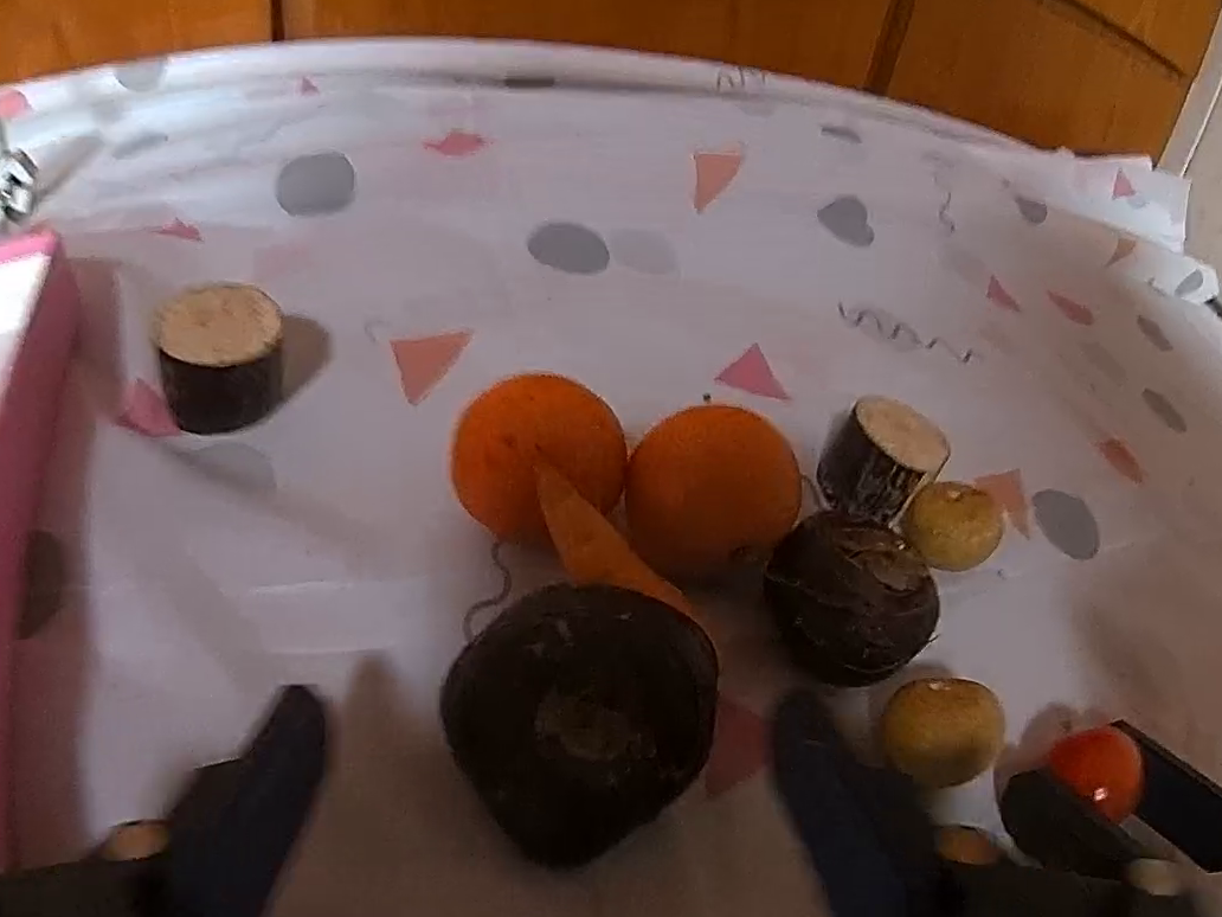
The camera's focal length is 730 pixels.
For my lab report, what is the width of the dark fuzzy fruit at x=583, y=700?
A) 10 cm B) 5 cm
B)
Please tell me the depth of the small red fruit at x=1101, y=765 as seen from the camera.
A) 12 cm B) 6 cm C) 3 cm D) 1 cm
A)
